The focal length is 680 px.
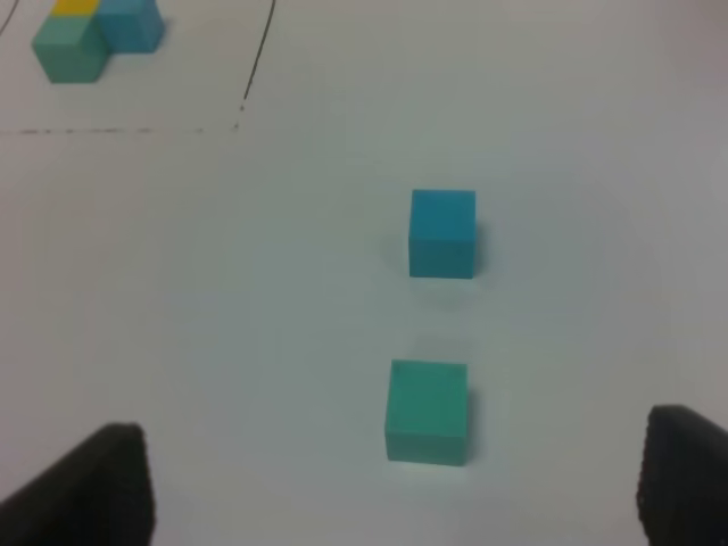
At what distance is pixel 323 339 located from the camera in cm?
41.5

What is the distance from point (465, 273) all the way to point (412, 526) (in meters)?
0.158

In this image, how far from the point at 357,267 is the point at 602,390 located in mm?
166

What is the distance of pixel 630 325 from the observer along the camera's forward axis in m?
0.405

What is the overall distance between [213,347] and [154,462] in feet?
0.246

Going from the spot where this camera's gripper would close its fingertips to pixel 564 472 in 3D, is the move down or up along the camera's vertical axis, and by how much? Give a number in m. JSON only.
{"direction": "down", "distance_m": 0.070}

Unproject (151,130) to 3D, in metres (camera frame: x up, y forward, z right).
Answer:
(0.117, 0.548, -0.167)

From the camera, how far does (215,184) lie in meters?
0.504

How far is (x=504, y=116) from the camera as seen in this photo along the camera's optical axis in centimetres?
52.5

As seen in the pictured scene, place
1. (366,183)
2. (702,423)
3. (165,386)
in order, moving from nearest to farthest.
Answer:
(702,423) → (165,386) → (366,183)

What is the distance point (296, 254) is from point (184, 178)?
0.387 feet

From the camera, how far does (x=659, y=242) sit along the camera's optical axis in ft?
1.446

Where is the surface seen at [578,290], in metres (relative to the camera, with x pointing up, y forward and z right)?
(-0.008, 0.423, 0.133)

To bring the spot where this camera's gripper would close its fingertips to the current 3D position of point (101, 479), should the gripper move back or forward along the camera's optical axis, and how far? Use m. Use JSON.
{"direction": "back", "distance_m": 0.019}

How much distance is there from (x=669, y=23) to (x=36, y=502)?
24.57 inches

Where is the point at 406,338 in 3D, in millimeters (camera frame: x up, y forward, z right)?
(-37, 411, 27)

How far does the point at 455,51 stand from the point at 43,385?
40.6cm

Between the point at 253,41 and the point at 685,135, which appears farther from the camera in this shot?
the point at 253,41

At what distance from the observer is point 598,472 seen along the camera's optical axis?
1.162ft

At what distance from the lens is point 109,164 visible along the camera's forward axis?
52.6 cm

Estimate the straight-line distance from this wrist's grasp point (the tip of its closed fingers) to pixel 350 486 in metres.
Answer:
0.252

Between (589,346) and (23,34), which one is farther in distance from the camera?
(23,34)

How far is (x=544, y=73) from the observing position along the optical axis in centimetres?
55.3

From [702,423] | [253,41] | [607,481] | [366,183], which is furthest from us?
[253,41]

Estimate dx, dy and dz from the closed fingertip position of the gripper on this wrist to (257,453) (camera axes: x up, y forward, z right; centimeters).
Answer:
(-6.5, 25.5, -6.1)

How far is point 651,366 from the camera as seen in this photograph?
15.28 inches

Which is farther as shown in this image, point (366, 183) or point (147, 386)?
point (366, 183)
